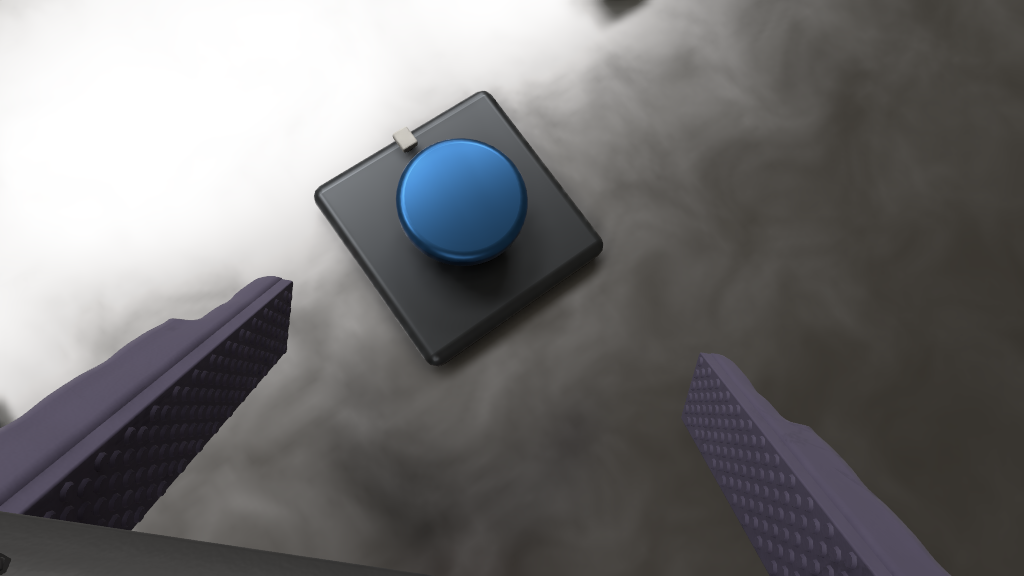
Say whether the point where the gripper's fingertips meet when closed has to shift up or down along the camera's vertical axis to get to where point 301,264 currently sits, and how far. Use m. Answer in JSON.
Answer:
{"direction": "up", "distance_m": 0.031}

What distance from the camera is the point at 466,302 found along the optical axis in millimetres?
289

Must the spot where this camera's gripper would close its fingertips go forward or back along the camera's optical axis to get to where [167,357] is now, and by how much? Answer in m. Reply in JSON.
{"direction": "back", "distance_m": 0.073}

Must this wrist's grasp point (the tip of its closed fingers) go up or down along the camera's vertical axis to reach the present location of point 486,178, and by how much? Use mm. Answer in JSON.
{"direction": "up", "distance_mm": 67}

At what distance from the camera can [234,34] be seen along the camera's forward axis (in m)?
0.321

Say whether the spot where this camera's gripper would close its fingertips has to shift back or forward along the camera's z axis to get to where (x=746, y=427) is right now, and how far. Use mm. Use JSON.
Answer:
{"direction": "back", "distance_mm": 42}

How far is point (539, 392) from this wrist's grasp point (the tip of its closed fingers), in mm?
94

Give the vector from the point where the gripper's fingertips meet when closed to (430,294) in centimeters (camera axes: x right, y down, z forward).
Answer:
(-3.0, -1.7, 8.1)

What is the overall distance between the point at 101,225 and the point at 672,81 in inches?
11.17

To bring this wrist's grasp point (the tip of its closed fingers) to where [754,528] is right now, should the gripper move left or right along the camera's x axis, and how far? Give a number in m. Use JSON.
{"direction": "right", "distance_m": 0.062}

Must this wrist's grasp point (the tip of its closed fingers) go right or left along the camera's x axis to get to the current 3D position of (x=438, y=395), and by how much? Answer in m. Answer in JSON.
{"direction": "left", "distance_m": 0.027}

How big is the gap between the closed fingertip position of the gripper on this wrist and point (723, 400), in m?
0.070

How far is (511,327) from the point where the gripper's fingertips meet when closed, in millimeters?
94

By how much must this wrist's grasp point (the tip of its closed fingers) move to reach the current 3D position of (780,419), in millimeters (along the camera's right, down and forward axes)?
(74, 13, -42)

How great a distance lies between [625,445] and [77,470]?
23.1 centimetres

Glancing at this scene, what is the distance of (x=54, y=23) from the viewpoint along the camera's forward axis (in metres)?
0.312

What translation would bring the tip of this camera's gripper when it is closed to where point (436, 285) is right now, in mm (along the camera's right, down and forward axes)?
(-28, -21, 82)

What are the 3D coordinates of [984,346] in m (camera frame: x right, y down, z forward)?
(0.234, 0.029, 0.323)

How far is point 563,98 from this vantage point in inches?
13.05

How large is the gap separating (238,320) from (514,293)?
0.484 feet
